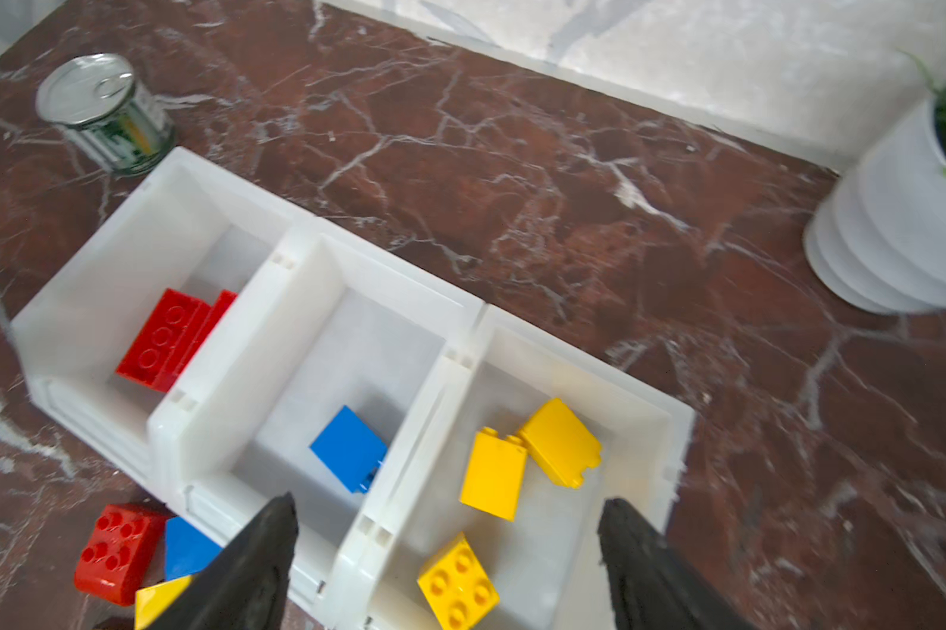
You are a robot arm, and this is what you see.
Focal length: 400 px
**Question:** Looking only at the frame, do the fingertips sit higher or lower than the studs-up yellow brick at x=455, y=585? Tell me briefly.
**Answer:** In the frame, the fingertips appear higher than the studs-up yellow brick at x=455, y=585.

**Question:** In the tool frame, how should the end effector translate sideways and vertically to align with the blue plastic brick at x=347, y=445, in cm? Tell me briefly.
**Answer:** You'd move 5.5 centimeters left and 10.7 centimeters down.

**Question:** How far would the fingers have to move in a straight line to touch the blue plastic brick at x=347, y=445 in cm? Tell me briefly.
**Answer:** approx 17.0 centimeters

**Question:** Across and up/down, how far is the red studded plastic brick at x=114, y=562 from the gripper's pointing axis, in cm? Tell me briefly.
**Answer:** It's 19.3 centimeters left and 15.8 centimeters down.

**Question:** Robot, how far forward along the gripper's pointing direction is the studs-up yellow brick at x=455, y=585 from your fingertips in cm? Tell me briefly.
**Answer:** About 6.2 centimeters, forward only.

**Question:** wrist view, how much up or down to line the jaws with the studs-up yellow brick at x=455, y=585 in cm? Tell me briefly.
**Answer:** 14.0 centimeters down in the wrist view.

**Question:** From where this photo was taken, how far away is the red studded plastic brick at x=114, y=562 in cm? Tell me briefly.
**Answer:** Looks like 23.9 centimeters.

